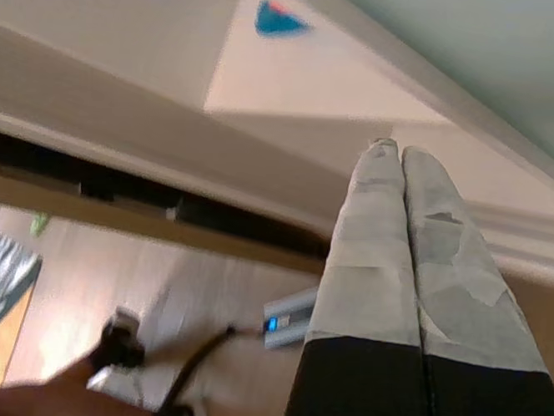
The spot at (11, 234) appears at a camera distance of 333.6 cm.
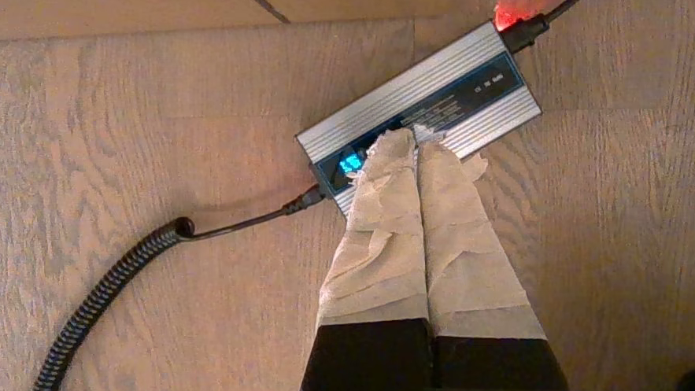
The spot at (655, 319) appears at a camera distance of 56.3 cm.
